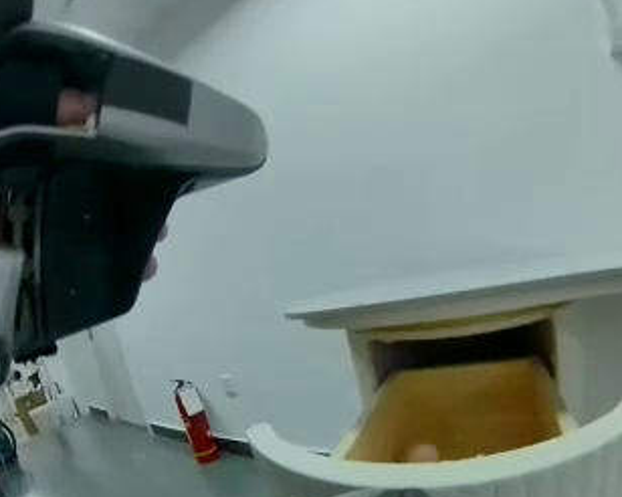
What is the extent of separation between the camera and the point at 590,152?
589 mm

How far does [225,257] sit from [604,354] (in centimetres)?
146.1

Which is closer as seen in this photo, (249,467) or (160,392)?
(249,467)

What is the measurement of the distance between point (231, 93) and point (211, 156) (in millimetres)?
1464

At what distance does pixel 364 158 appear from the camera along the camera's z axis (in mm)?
990

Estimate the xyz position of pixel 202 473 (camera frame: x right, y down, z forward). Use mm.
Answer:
(-642, 1109, 1349)

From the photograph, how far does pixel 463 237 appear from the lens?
2.598 feet

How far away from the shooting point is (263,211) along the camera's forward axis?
125.5 centimetres

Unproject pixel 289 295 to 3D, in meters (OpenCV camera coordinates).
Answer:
(-0.083, 0.176, 1.176)

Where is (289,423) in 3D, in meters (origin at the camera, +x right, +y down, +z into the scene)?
(-0.127, 0.743, 1.212)

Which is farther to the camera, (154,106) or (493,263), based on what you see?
(493,263)

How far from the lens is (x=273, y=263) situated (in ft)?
4.013

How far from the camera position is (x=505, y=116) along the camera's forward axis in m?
0.730

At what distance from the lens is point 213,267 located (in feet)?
4.780

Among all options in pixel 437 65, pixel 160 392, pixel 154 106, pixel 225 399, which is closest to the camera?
pixel 154 106

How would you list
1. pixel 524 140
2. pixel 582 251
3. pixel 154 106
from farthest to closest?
pixel 524 140 → pixel 582 251 → pixel 154 106

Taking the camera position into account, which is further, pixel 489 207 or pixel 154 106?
pixel 489 207

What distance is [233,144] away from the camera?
0.130 metres

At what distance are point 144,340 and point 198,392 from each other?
2.076ft

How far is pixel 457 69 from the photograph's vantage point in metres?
0.815

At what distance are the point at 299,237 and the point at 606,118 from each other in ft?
3.353

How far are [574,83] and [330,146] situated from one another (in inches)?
30.04

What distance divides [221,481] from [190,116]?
65.11 inches
